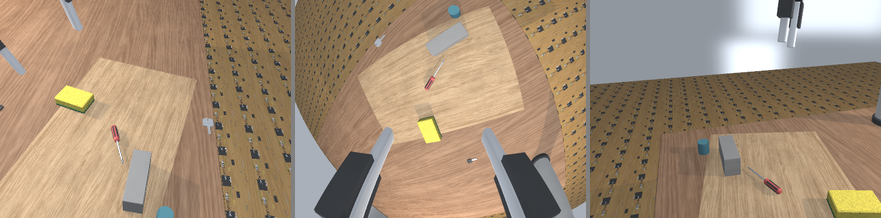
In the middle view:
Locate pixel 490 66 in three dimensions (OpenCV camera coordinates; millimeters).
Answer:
(146, -124, 363)

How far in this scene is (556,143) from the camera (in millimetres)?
386

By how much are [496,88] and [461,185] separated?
0.469 meters

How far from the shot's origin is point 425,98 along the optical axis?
0.448 m

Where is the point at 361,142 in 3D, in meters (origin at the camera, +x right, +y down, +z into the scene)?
(-0.426, 0.182, 0.629)

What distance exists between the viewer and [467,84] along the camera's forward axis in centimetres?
40.0

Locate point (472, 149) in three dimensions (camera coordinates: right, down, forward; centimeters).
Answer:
(12.0, 14.9, 47.7)

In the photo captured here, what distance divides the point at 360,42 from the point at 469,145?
1.767 metres

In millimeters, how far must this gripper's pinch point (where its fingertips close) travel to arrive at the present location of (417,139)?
411

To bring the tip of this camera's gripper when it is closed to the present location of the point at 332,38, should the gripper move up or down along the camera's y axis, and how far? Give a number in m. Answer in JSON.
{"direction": "up", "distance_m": 1.137}

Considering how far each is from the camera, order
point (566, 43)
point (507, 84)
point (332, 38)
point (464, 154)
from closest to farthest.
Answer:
point (507, 84)
point (464, 154)
point (566, 43)
point (332, 38)

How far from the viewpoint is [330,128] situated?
2.255ft

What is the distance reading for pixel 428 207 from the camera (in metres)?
0.721

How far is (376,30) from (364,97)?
4.103 feet

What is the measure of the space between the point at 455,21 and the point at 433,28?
6.9 cm

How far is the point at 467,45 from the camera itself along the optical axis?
35.7 centimetres

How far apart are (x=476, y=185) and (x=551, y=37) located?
1.475 meters

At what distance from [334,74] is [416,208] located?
2.194 meters

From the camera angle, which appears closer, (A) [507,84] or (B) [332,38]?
(A) [507,84]

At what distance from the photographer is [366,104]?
0.522 meters

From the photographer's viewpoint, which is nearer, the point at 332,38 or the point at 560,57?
the point at 560,57

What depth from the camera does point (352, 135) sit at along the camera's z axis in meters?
0.633

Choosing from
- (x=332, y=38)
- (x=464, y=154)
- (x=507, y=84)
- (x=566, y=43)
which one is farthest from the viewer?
(x=332, y=38)

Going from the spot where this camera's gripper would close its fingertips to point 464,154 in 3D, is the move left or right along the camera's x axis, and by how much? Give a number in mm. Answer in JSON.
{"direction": "right", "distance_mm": 95}

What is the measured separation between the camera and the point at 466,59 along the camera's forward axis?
372 millimetres

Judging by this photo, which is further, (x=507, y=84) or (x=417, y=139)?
(x=417, y=139)

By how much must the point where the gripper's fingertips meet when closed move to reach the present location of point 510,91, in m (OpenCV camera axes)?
(0.216, -0.080, 0.244)
